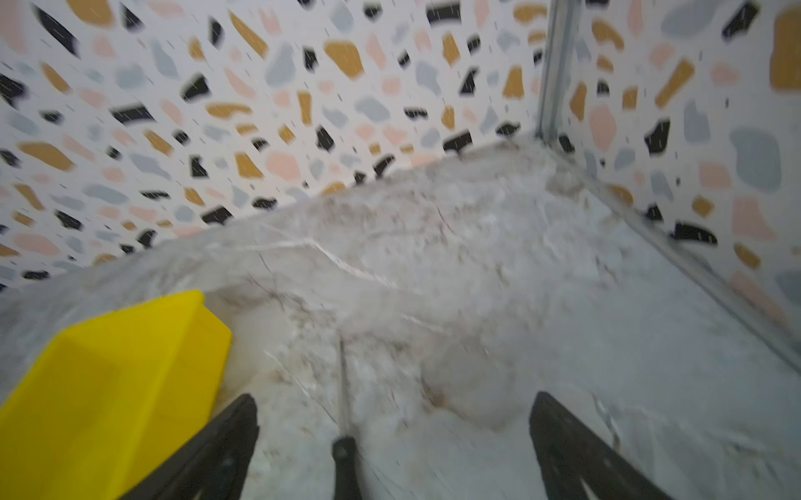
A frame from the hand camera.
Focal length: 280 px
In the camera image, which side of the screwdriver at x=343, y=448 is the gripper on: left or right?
right
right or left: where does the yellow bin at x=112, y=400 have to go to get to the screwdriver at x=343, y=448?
right
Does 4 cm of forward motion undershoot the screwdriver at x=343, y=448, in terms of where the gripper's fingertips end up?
yes
